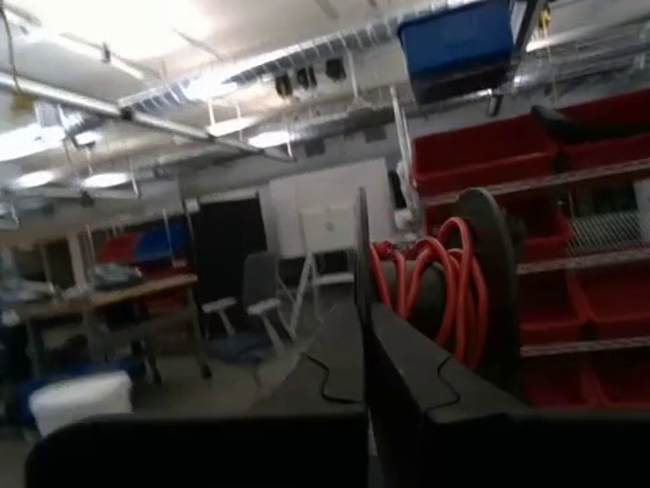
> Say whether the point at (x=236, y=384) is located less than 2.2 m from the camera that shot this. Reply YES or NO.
NO
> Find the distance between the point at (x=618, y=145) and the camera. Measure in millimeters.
1585 mm
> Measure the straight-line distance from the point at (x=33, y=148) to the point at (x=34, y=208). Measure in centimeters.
122.0 cm
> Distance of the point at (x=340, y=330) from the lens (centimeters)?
8.5 cm
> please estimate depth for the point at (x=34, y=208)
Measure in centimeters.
538.5 cm
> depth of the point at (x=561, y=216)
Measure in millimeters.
1735 mm
